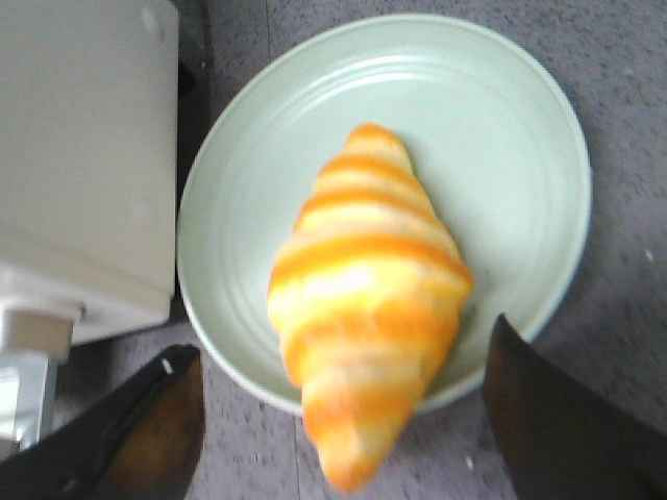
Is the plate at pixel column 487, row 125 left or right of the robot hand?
Right
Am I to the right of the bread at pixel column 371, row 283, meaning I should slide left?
Nope
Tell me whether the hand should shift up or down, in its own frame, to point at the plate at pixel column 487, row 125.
Up
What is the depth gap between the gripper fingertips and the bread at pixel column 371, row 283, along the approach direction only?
6.5 cm
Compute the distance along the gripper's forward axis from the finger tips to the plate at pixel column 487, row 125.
15.4 cm
